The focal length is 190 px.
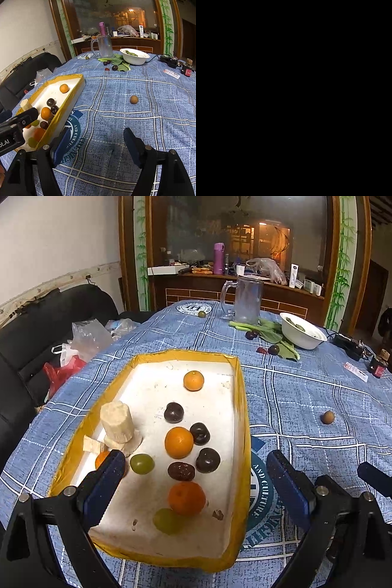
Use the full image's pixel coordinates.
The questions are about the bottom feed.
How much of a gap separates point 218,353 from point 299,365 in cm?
19.6

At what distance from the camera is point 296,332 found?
1.316 feet

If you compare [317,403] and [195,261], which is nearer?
[317,403]

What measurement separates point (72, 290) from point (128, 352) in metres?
0.995

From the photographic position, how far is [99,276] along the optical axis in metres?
1.178

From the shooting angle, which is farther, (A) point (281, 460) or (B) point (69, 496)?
(A) point (281, 460)

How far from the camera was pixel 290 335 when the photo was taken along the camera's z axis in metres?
0.422

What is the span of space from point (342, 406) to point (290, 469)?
1.011 ft

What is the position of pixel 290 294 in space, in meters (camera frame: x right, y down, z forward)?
(0.583, -0.609, 0.934)

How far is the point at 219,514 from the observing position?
0.515ft

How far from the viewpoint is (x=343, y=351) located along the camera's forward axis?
46.4 cm

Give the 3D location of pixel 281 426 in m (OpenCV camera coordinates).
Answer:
(0.125, 0.050, 0.249)

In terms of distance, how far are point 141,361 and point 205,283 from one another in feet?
3.231

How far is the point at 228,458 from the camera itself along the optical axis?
8.22 inches

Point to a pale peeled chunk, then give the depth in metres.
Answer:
(117,422), 0.169 metres

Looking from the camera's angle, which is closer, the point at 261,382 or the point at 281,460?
the point at 281,460

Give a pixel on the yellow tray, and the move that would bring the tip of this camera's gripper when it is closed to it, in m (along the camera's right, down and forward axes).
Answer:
[244, 407], offset (0.057, -0.022, 0.083)

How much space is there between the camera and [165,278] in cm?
111.8

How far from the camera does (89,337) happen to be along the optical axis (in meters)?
0.612
